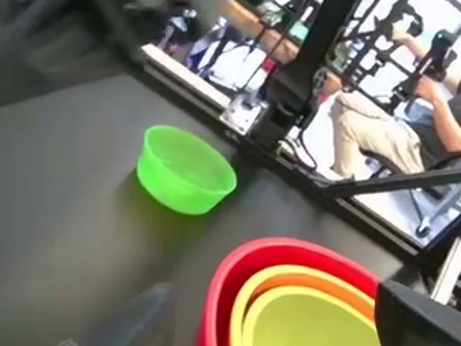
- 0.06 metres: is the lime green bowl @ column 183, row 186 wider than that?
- Yes.
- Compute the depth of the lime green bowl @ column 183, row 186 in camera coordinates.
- 0.479 metres.
